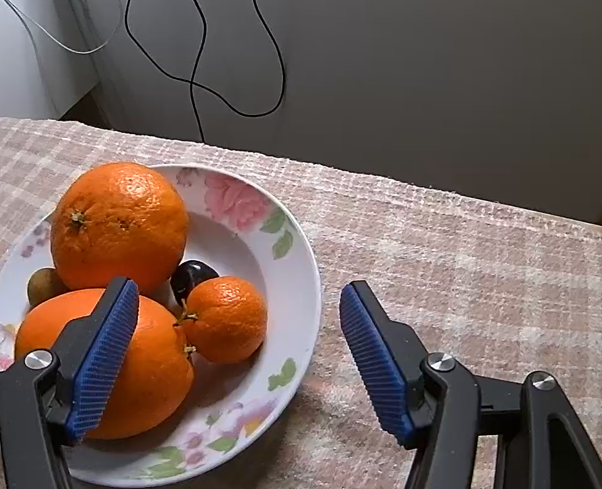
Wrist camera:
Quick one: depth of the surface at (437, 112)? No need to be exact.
roughly 49cm

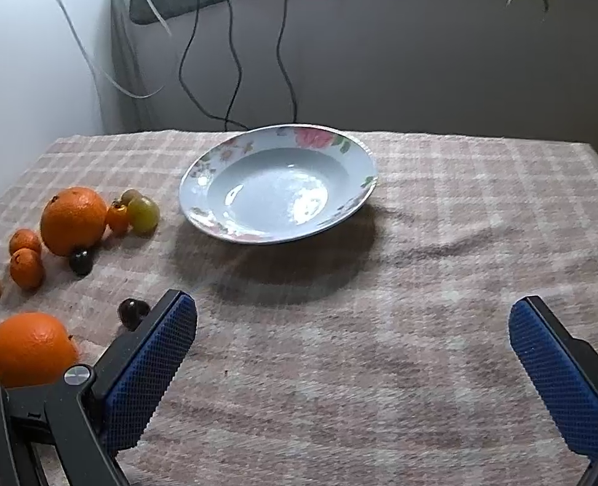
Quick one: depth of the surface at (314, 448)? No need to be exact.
roughly 20cm

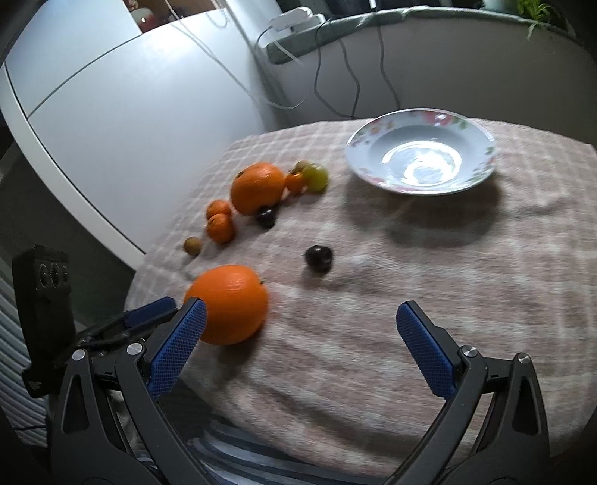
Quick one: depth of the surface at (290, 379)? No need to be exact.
roughly 16cm

